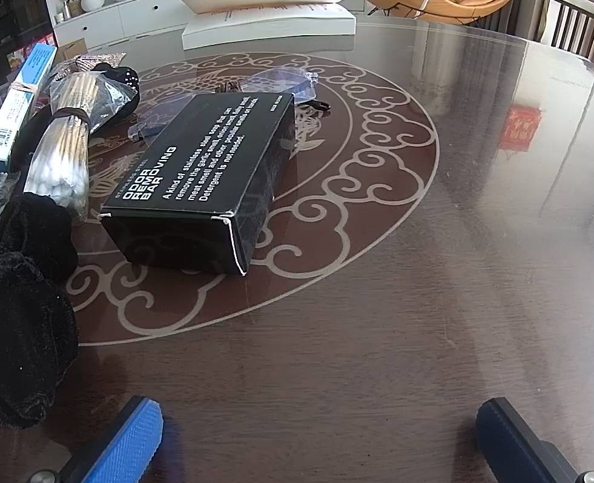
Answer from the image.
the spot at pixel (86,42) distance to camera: 2.38 meters
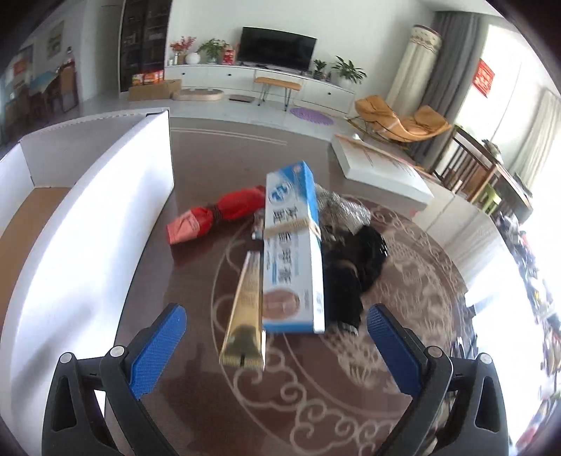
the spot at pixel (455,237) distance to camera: 0.31 meters
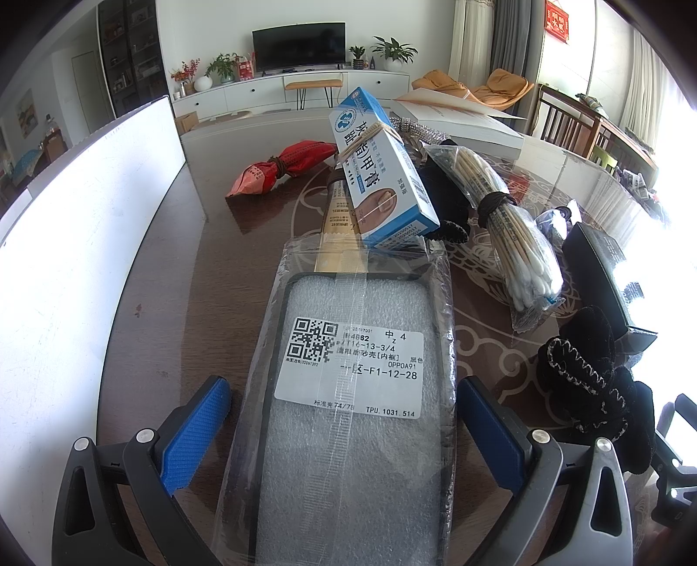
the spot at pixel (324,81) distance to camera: 1.80 meters
